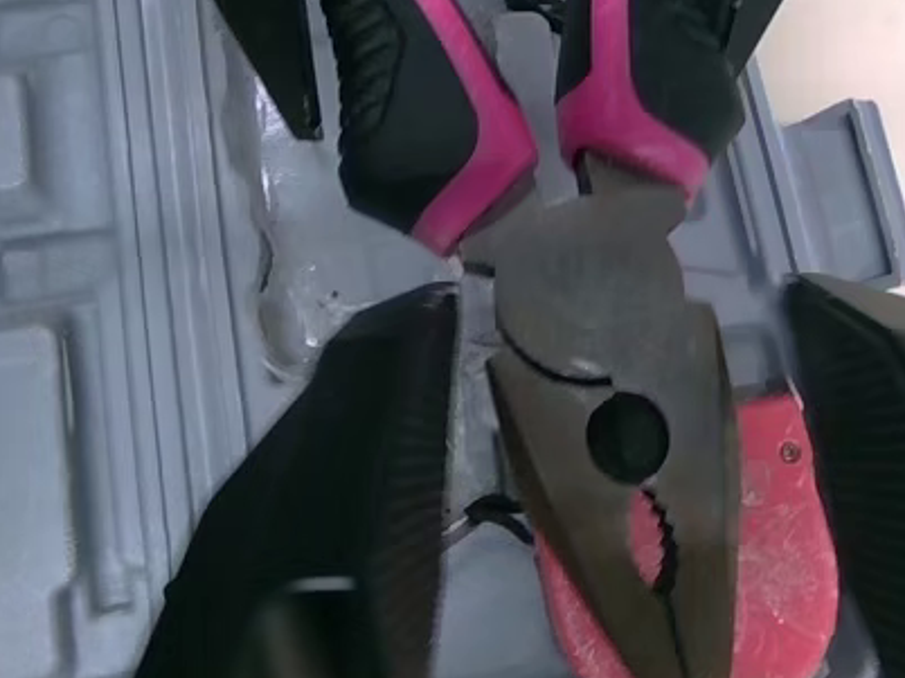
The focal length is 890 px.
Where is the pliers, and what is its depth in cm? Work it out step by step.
Location: (608, 368)
Opposite edges: (356, 209), (730, 139)
Apparent size = √((730 - 356)² + (209 - 139)²) = 380 px
Real size ≈ 4.5 cm
Depth = focal length · real size / apparent size = 890 · 4.5 / 380 = 10.5 cm
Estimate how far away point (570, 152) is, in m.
0.107
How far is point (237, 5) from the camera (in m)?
0.094
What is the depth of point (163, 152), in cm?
17.9
